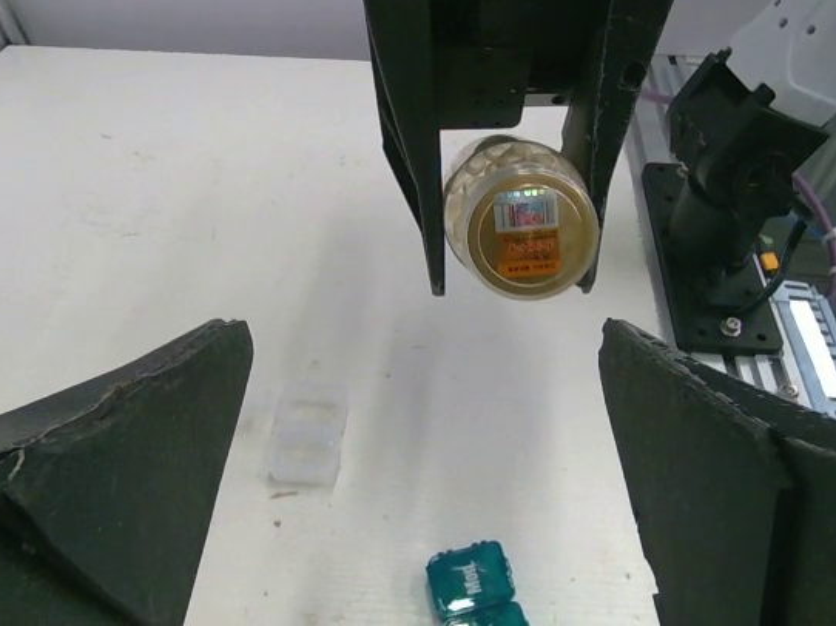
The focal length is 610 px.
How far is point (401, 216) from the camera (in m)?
0.501
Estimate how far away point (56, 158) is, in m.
0.559
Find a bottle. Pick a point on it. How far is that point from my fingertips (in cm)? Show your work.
Where the fingertips would meet: at (420, 335), depth ≈ 14.9 cm
Bottle: at (520, 218), depth ≈ 17.3 cm
Forward = object depth - fingertip depth = 17.3 - 14.9 = 2.4 cm
Right of the fingertips ≈ 2.9 cm
Down from the fingertips ≈ -3.1 cm
Distance = √(forward² + right² + down²) = √(2.4² + 2.9² + (-3.1)²) = 4.9 cm
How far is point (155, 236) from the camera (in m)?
0.488
